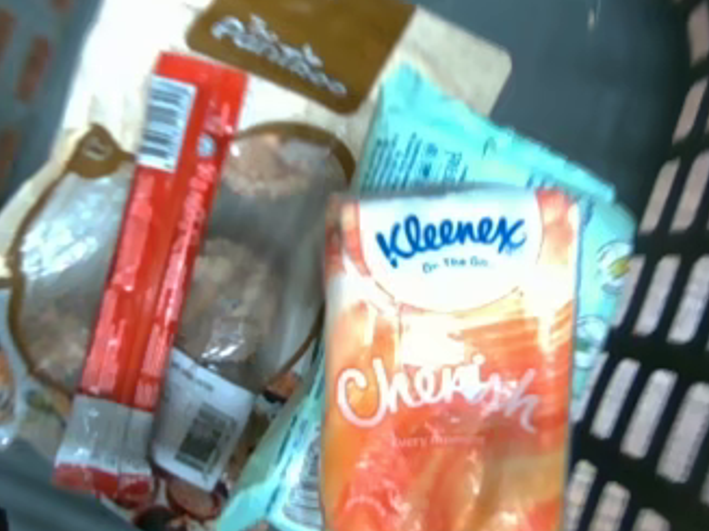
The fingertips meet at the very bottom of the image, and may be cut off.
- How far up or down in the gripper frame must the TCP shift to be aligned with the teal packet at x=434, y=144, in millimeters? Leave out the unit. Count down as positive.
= -27
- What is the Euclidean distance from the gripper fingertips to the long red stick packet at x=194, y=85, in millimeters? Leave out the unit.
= 193
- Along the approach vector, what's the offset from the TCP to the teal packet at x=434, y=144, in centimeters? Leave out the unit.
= 9.1
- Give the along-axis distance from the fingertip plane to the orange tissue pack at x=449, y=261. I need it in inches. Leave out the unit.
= 2.1
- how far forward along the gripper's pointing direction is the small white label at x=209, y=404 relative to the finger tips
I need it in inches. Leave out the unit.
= 5.2
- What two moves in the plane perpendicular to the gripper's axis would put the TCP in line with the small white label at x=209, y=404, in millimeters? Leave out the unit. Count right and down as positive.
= -53, 77
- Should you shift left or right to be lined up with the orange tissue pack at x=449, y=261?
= right
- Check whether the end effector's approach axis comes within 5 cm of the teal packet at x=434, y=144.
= yes
